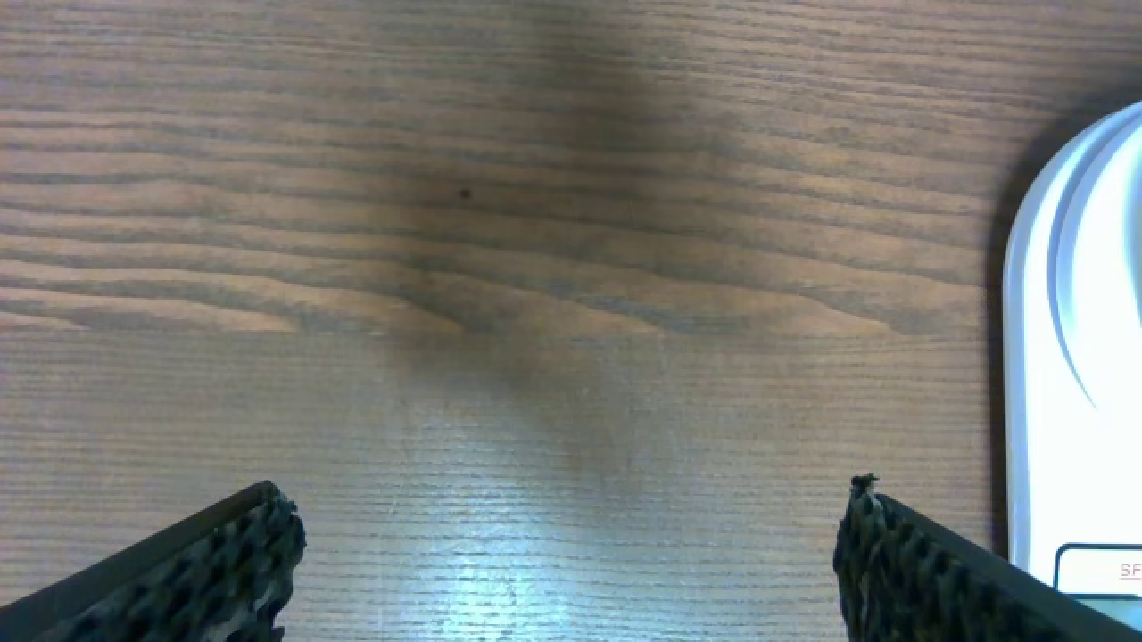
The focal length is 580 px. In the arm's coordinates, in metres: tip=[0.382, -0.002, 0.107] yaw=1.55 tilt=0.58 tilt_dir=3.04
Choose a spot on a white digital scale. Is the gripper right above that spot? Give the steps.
White digital scale: pixel (1073, 270)
Where the gripper would land: (554, 452)
Gap right in the image ~ 0.173 m
Gap up in the image ~ 0.065 m
Image right, in the arm's axes = (cos(yaw), sin(yaw)) = (cos(1.55), sin(1.55)) = (0.021, 1.000)
Image up, in the arm's axes = (-sin(yaw), cos(yaw)) = (-1.000, 0.021)
Move = gap right * image right + gap up * image up = 0.173 * (0.021, 1.000) + 0.065 * (-1.000, 0.021) = (-0.061, 0.174) m
New position = tip + move = (0.382, -0.002) + (-0.061, 0.174) = (0.321, 0.172) m
Length of the move = sqrt((-0.061)**2 + 0.174**2) = 0.184 m
Lined up (within 0.02 m)? 0.184 >= 0.02, so no
